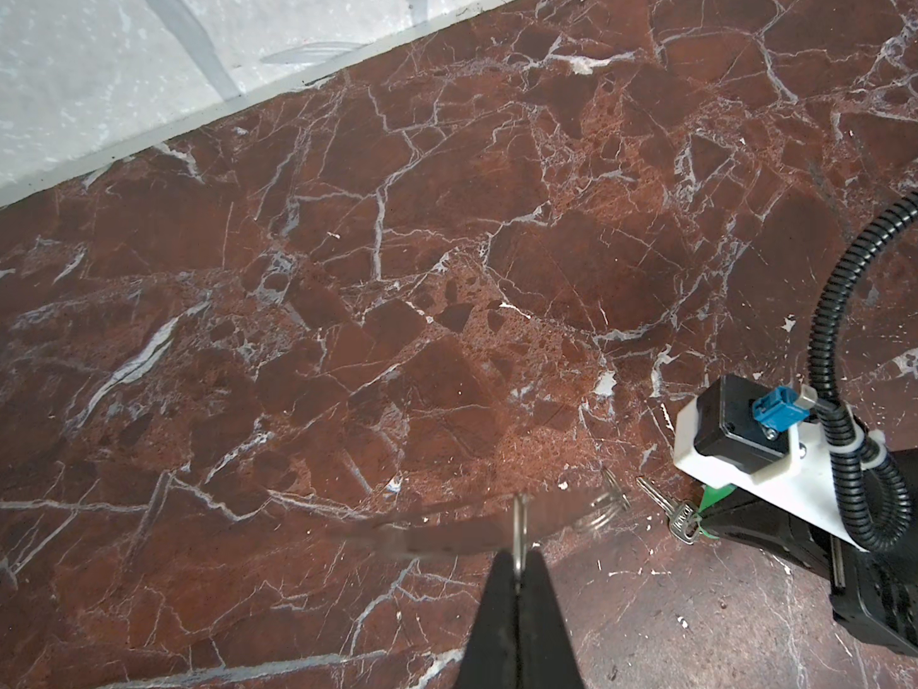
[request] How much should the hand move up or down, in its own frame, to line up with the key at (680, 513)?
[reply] down by 0.158 m
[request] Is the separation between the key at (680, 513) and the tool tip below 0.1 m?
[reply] no
